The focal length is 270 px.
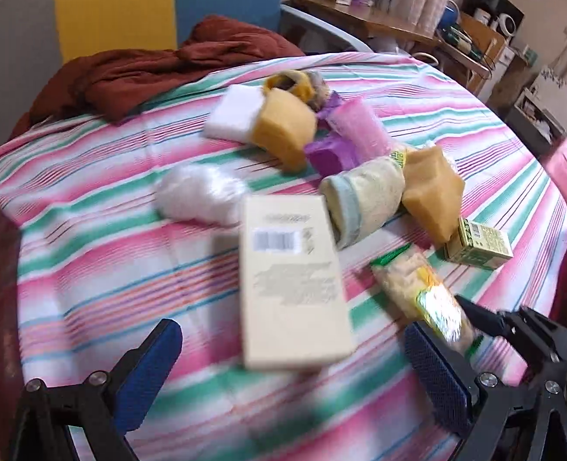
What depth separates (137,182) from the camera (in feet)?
0.71

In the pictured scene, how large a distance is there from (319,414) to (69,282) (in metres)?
0.20

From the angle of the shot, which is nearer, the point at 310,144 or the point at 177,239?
the point at 177,239

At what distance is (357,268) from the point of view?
7.74 inches

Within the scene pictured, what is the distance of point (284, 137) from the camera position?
0.22 metres

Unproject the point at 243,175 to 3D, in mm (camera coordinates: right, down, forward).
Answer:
(-36, -49, 236)

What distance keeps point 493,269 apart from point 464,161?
18.1 centimetres

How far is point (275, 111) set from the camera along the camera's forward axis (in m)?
0.22

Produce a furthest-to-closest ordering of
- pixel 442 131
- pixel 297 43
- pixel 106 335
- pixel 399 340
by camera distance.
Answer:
pixel 297 43, pixel 442 131, pixel 399 340, pixel 106 335

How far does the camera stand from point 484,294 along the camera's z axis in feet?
0.64

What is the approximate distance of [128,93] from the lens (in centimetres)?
24.7

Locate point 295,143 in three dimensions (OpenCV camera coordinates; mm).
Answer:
(10, -76, 225)

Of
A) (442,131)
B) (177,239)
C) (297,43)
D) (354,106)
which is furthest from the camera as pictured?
(297,43)

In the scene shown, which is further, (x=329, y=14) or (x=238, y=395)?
(x=329, y=14)

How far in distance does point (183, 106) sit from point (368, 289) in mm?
289

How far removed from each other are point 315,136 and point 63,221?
0.827 feet

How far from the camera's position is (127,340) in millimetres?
143

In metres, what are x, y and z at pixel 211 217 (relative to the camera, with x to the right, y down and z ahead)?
(-0.053, -0.010, 0.191)

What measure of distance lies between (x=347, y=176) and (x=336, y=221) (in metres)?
0.03

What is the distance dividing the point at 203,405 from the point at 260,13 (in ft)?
3.37

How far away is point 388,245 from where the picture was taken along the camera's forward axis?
213 mm

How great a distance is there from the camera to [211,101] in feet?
0.97
